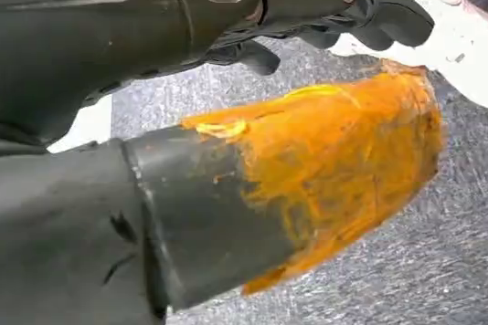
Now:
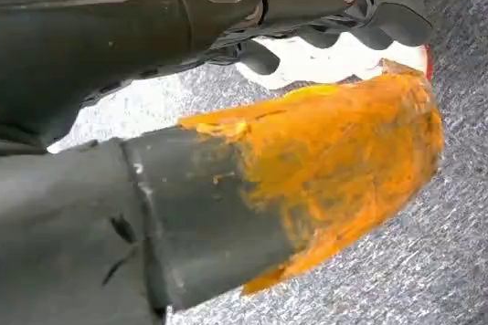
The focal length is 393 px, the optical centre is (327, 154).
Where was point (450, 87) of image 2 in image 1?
out of view
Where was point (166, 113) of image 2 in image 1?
hidden
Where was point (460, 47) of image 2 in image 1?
out of view
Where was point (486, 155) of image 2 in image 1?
out of view
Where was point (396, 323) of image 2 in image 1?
out of view
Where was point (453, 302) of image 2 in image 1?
out of view
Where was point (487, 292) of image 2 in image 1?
out of view
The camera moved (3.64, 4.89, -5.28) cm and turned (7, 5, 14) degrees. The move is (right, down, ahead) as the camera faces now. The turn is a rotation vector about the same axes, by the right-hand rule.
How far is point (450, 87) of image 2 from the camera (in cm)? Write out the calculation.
Same point in image 1: out of view, so can't triangulate
Estimated depth ≈ 64.2 cm
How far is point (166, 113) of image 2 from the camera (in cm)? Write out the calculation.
Same point in image 1: hidden, so can't triangulate
Estimated depth ≈ 110.0 cm
